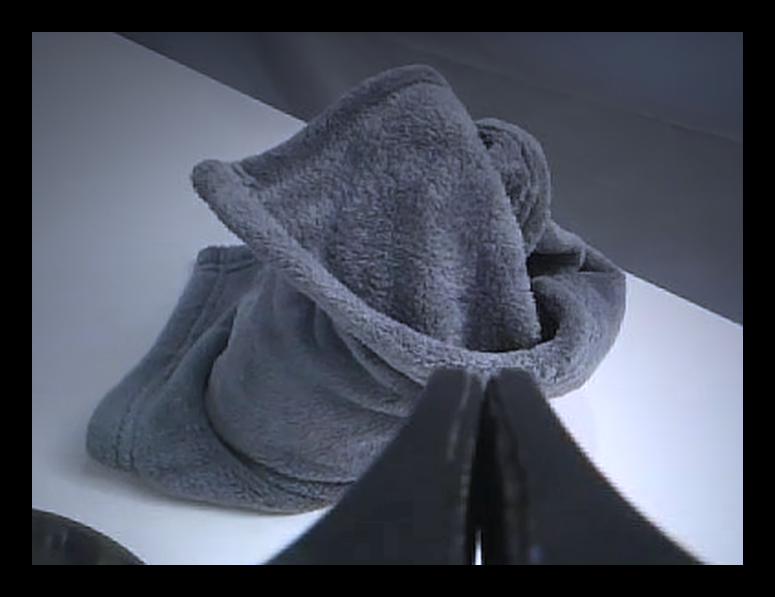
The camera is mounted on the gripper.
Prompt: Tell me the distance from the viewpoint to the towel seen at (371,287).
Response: 37.8 cm

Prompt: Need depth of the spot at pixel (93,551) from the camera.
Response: 41.2 cm

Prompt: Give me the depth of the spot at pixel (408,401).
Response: 39.9 cm

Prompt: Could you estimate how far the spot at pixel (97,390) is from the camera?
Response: 49.6 cm

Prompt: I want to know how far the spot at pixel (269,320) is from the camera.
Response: 41.8 cm

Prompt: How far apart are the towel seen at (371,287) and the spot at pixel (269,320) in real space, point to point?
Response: 6.3 cm

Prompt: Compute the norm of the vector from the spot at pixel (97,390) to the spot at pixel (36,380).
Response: 3.2 cm

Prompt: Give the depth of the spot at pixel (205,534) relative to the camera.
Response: 43.7 cm

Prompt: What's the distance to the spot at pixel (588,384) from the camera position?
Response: 50.5 cm

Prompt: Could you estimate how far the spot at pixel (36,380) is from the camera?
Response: 49.9 cm

